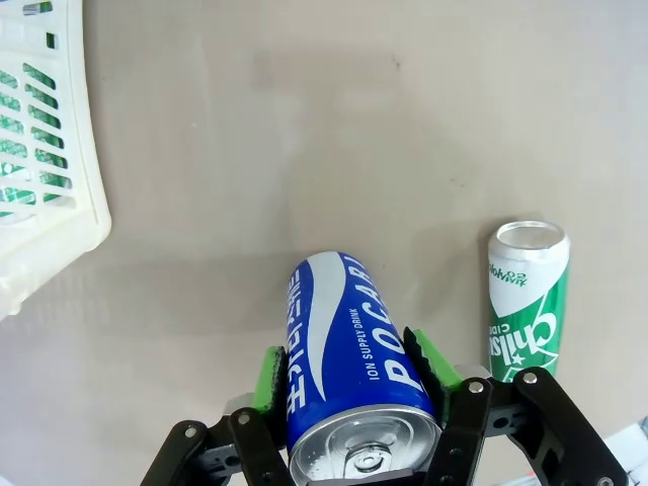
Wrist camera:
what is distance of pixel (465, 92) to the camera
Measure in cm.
~18.8 cm
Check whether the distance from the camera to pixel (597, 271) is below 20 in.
yes
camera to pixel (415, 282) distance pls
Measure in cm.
~22.7 cm
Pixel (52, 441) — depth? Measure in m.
~0.271 m
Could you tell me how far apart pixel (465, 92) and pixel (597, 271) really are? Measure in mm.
~182 mm
